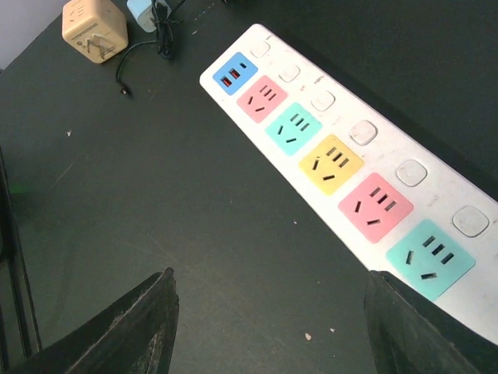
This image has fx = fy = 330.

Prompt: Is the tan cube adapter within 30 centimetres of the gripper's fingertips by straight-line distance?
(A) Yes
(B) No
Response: B

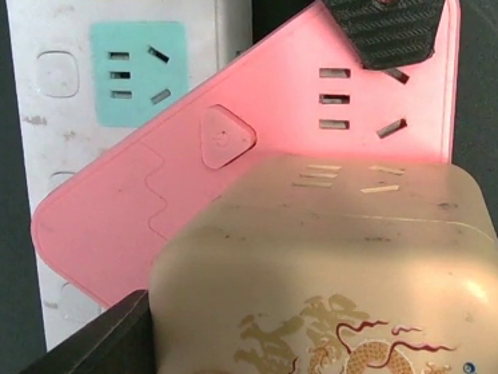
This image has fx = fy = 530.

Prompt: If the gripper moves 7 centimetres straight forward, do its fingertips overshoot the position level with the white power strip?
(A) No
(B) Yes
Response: A

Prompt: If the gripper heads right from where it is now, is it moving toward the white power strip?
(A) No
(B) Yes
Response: A

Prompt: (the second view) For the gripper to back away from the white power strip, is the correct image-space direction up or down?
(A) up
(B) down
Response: B

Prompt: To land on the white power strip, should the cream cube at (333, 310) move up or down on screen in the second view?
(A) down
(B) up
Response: B

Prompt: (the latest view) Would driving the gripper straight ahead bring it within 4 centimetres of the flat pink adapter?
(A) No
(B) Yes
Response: B

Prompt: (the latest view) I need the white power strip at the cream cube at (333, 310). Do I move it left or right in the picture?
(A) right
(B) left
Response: A

